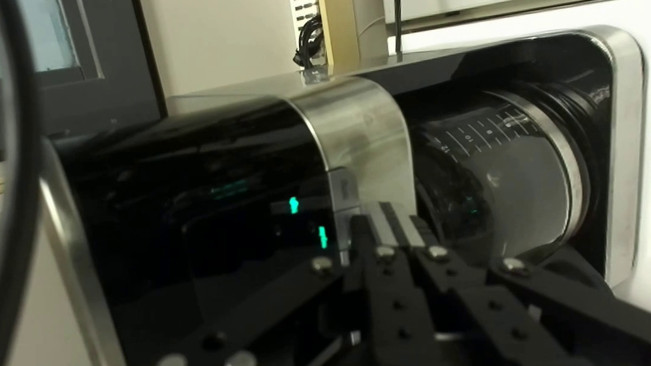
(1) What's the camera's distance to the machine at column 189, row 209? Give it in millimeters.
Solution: I'd estimate 140 millimeters.
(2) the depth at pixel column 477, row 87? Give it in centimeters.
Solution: Its depth is about 31.0 centimeters.
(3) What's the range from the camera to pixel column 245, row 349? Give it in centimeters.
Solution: Somewhere near 8.8 centimeters.
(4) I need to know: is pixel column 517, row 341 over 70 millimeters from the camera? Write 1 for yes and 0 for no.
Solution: 1
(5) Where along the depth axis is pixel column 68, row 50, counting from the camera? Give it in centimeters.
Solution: The depth is 51.8 centimeters.
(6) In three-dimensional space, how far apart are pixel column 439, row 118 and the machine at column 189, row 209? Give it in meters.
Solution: About 0.187 meters, straight-line.
